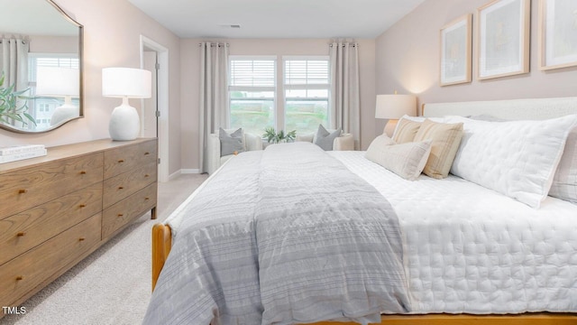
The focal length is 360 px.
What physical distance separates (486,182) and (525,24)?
56.5 inches

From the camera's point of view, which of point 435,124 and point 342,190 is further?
point 435,124

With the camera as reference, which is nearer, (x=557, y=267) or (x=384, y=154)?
(x=557, y=267)

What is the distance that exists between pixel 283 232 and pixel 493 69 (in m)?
2.61

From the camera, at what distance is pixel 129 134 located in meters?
3.39

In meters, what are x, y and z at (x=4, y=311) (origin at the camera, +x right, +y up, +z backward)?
(-1.35, -0.71, -1.72)

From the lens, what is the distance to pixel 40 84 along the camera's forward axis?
2580mm

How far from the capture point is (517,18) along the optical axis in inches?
106

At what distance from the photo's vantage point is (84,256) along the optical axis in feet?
7.98

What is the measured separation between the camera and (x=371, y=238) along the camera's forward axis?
4.42 feet

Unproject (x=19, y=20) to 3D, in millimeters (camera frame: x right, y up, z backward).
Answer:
(-1766, 932, -2381)

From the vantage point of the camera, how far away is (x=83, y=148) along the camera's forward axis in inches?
107

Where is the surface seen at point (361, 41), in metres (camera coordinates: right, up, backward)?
(1.30, 2.14, -6.40)

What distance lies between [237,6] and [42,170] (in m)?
3.32

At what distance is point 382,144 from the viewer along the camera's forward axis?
2820 millimetres

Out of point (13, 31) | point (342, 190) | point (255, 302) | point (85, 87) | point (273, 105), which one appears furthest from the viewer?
point (273, 105)

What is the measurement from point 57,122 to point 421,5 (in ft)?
13.5

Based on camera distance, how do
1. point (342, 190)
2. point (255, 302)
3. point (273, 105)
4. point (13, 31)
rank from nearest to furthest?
point (255, 302) < point (342, 190) < point (13, 31) < point (273, 105)

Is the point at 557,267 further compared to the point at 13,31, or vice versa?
the point at 13,31

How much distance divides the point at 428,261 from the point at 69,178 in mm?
2083

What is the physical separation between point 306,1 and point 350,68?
7.24ft

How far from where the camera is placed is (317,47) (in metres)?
6.42

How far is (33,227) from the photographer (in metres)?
1.91
